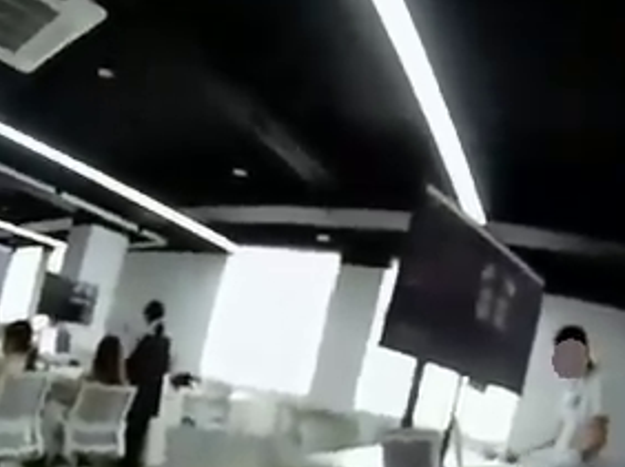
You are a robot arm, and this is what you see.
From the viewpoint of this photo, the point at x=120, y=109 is 3.35 meters away.
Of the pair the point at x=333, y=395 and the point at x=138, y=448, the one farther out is the point at x=333, y=395.
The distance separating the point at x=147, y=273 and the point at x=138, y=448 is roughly 3.35 meters.
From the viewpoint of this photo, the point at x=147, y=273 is 6.21 meters away.
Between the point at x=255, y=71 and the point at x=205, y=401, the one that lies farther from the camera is the point at x=205, y=401.
